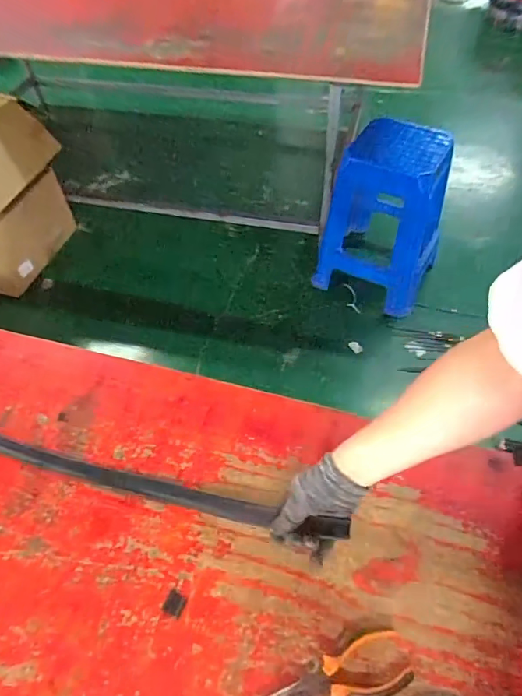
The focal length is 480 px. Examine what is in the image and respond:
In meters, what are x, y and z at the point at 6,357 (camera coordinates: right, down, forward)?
(-0.416, 0.016, 0.789)

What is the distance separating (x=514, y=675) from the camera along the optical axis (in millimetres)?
507

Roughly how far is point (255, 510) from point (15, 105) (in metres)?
1.678

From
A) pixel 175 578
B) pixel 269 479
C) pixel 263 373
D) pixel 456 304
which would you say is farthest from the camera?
pixel 456 304

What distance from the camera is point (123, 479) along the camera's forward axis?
25.73 inches

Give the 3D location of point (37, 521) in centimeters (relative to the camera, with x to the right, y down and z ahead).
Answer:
(-28.9, 22.3, 62.1)

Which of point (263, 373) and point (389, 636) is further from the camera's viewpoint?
point (263, 373)

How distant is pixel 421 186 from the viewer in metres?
1.625

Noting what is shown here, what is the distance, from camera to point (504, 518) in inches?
23.78

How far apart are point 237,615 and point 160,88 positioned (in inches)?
104.09

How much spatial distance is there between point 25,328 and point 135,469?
1.478 metres

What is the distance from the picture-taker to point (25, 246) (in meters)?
1.847

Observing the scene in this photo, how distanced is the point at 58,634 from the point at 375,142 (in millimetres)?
1595

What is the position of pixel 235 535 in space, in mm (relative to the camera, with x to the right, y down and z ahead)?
(-32, 234, 601)

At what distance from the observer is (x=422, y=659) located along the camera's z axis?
0.518m

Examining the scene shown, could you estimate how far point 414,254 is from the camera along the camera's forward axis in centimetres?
185.7

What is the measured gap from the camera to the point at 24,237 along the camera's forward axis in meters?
1.834

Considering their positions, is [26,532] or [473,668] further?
[26,532]

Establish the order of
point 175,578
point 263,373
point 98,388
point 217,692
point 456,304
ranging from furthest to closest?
point 456,304
point 263,373
point 98,388
point 175,578
point 217,692

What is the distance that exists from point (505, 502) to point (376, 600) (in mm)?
210

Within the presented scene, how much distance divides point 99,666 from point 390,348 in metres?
1.430

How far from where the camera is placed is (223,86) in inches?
97.95

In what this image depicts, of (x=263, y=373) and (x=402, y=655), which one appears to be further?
(x=263, y=373)
